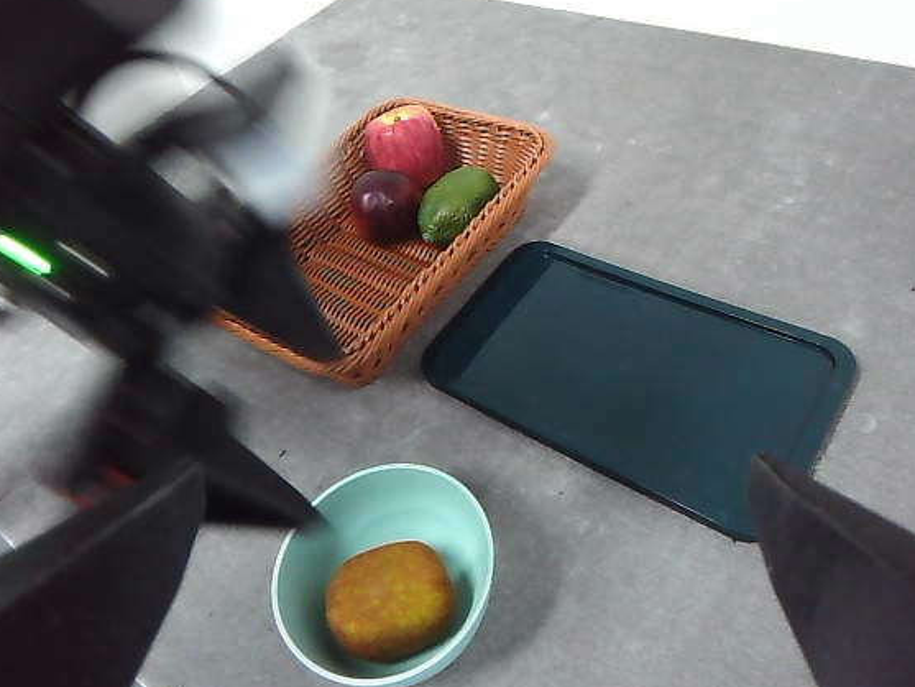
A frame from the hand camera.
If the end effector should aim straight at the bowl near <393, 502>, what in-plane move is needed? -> 5.0 cm left, 20.3 cm down
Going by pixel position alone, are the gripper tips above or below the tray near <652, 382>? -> below
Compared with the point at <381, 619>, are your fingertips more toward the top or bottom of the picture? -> top
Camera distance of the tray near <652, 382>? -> 50.6 cm
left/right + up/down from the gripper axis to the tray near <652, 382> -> 12.1 cm right, 16.2 cm down
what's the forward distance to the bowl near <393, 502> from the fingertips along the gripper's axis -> 27.0 cm
